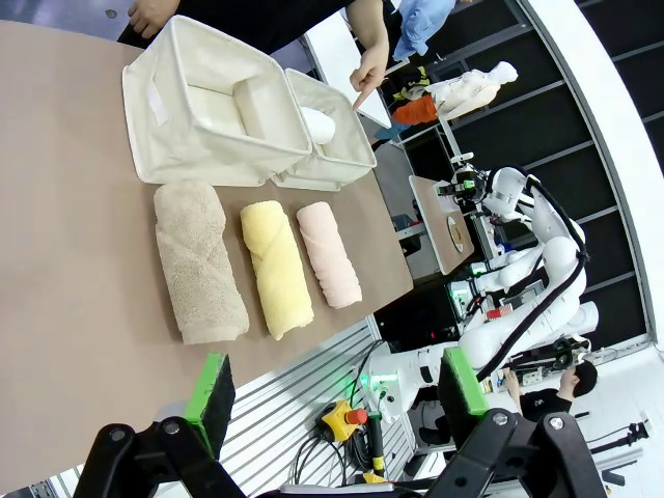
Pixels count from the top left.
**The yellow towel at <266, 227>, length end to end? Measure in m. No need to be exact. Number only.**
0.21

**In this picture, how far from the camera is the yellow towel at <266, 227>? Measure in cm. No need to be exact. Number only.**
59

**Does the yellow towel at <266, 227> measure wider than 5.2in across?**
Nope

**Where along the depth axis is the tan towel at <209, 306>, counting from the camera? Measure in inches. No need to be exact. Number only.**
17

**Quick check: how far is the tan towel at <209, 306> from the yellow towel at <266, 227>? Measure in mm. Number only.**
198

